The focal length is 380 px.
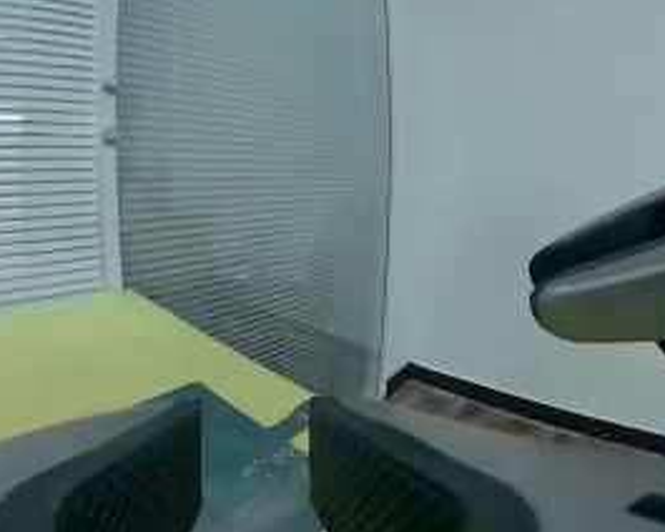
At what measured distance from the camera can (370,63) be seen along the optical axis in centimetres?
125.8

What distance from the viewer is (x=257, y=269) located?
0.995 m

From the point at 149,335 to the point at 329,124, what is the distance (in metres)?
0.871

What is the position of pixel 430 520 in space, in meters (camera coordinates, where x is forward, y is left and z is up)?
(0.069, -0.020, -0.049)

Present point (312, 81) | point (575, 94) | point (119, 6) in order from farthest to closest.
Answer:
point (575, 94)
point (312, 81)
point (119, 6)

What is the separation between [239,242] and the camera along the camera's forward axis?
0.933 metres

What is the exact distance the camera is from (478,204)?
140.9 centimetres

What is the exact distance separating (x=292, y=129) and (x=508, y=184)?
831 millimetres

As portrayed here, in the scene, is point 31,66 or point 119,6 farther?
point 119,6

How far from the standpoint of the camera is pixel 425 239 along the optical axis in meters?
1.539

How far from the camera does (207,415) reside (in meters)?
0.320

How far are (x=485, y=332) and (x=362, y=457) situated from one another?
154.7 centimetres

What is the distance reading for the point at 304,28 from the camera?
98.7cm

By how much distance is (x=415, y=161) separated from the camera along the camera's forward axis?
1.473m

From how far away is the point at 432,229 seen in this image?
1.517m

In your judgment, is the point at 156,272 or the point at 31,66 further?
the point at 156,272

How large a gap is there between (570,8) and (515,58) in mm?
285

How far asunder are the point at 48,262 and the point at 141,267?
0.653 feet

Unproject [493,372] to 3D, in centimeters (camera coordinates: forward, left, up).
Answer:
(151.6, -64.9, -43.3)

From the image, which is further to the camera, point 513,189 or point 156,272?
point 513,189

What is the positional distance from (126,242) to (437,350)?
1.323 m

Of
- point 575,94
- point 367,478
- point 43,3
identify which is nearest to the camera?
point 367,478

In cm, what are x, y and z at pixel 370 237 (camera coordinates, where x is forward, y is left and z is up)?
(139.5, -13.9, 10.4)
